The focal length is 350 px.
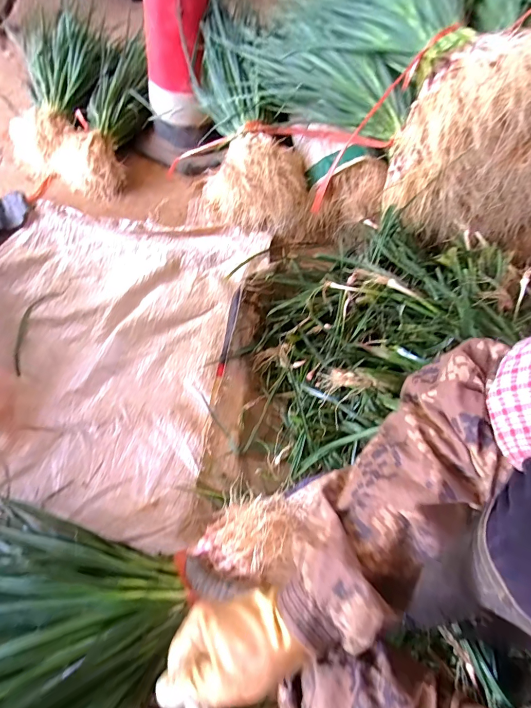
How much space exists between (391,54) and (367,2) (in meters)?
0.095

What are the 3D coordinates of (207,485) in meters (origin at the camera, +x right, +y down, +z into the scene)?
(-0.094, 0.213, 0.563)

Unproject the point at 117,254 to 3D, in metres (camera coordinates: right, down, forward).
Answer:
(-0.329, -0.220, 0.771)

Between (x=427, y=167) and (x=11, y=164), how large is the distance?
38.07 inches

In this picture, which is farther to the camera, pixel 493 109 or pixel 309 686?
pixel 493 109

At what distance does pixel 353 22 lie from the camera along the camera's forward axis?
63.9cm

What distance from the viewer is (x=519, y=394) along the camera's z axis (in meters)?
0.241

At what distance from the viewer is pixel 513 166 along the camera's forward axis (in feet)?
1.895

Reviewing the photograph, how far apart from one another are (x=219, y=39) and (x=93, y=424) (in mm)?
794

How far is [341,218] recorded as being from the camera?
761 millimetres

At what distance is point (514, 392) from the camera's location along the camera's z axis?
246mm

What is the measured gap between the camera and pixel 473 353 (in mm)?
308

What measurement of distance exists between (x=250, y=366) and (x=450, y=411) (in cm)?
40.9

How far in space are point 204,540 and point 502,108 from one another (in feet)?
2.452

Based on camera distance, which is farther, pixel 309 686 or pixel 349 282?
pixel 349 282

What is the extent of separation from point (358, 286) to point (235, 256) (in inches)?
12.46

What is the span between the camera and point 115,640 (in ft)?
1.233

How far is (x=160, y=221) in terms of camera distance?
0.827 m

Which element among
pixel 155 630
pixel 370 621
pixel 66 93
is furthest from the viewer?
pixel 66 93

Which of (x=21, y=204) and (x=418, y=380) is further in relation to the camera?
(x=21, y=204)

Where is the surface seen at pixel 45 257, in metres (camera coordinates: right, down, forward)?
(-0.485, -0.212, 0.761)

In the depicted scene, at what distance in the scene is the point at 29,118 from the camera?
0.838 metres

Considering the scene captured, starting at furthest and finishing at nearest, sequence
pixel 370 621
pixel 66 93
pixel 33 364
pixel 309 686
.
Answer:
pixel 66 93 → pixel 33 364 → pixel 309 686 → pixel 370 621
